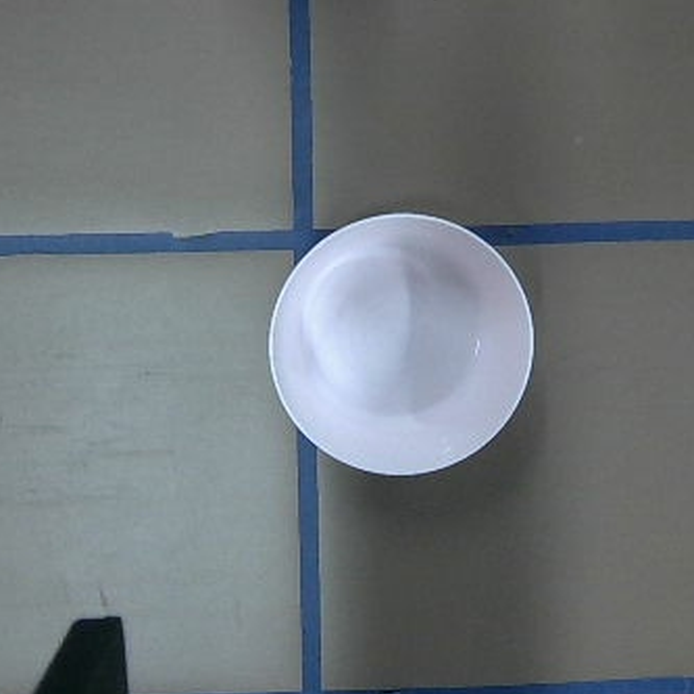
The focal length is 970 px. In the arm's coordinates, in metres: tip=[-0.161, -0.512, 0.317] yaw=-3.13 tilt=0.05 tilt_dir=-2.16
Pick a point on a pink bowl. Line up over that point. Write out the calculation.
Pink bowl: pixel (401, 342)
Going straight down, the gripper lands at: (350, 359)
Offset right in the picture ≈ 0.026 m
Offset up in the picture ≈ 0.008 m
Picture right, in the arm's axes = (cos(yaw), sin(yaw)) = (cos(-3.13), sin(-3.13)) = (-1.000, -0.012)
Picture up, in the arm's axes = (-sin(yaw), cos(yaw)) = (0.012, -1.000)
Move = offset right × picture right + offset up × picture up = 0.026 × (-1.000, -0.012) + 0.008 × (0.012, -1.000) = (-0.026, -0.008) m
Goal = tip + move = (-0.161, -0.512) + (-0.026, -0.008) = (-0.187, -0.520) m
Length of the move = √((-0.026)² + (-0.008)²) = 0.027 m
Lined up before moving (within 0.02 m)? 0.027 ≥ 0.02, so no
